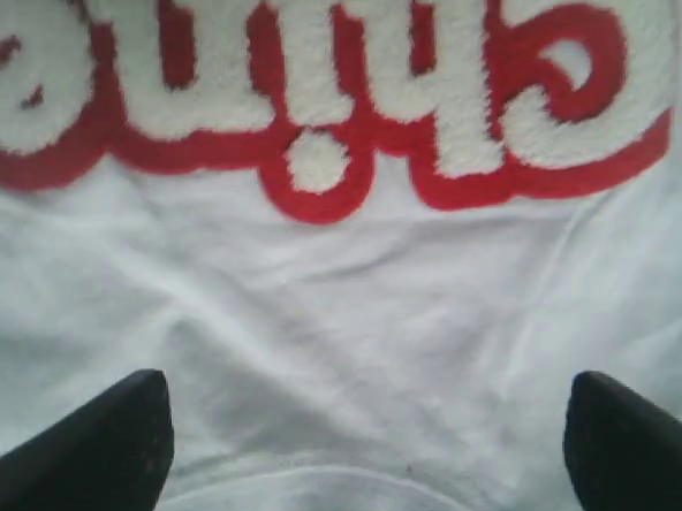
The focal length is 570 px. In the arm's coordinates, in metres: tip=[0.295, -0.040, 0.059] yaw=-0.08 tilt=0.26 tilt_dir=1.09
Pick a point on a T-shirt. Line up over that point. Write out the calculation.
T-shirt: at (370, 219)
Spot straight below the gripper: (338, 319)
Gap right in the image ≈ 0.010 m
Gap up in the image ≈ 0.035 m
Image right, in the arm's axes = (cos(yaw), sin(yaw)) = (cos(-0.08), sin(-0.08)) = (0.997, -0.080)
Image up, in the arm's axes = (-sin(yaw), cos(yaw)) = (0.080, 0.997)
Move = gap right * image right + gap up * image up = 0.010 * (0.997, -0.080) + 0.035 * (0.080, 0.997) = (0.013, 0.034) m
New position = tip + move = (0.295, -0.040) + (0.013, 0.034) = (0.308, -0.006) m
Distance to move = sqrt(0.013^2 + 0.034^2) = 0.036 m
Already lined up (within 0.02 m)? 0.036 >= 0.02, so no
